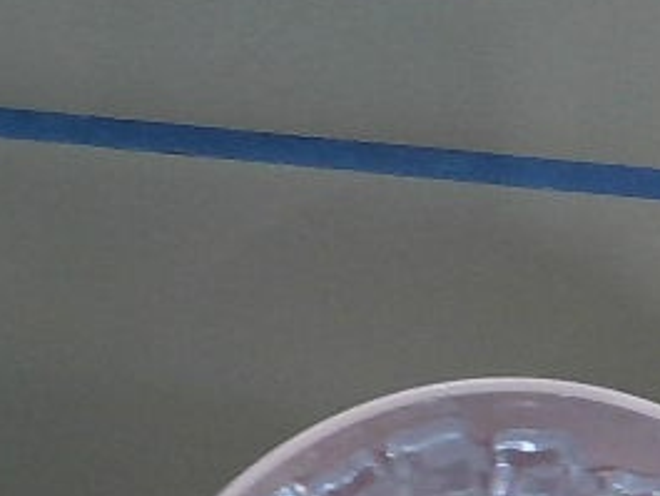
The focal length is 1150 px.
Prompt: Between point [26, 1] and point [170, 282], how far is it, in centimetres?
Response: 10.5

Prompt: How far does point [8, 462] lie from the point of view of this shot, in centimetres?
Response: 36.7

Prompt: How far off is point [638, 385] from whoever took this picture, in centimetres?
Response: 38.4

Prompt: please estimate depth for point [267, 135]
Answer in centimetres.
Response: 38.0

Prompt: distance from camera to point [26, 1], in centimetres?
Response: 37.7

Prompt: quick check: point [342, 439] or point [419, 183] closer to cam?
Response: point [342, 439]

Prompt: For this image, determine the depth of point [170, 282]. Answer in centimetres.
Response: 37.5

